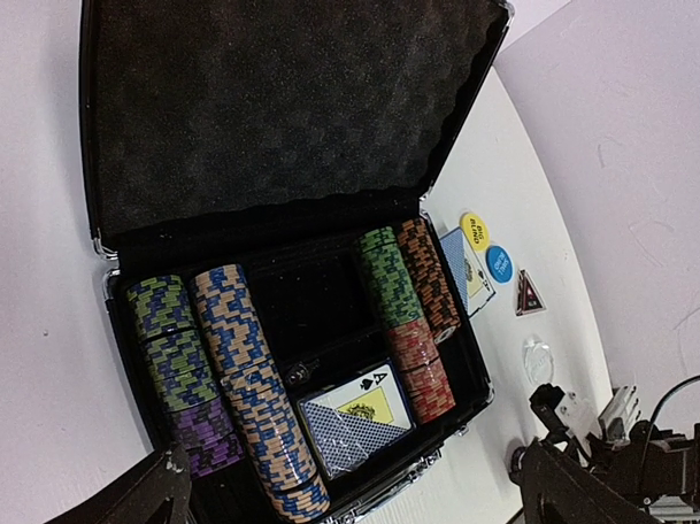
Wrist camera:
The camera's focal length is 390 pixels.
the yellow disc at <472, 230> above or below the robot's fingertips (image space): above
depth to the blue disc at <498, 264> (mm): 483
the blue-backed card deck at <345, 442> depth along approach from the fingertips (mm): 131
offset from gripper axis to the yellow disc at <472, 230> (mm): 145 right / 71 down
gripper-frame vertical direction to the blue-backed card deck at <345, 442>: down
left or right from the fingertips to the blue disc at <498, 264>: right
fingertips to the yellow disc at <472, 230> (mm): 421
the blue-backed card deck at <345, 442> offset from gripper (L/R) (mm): 9 left
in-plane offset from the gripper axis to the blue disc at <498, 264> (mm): 182 right / 113 down
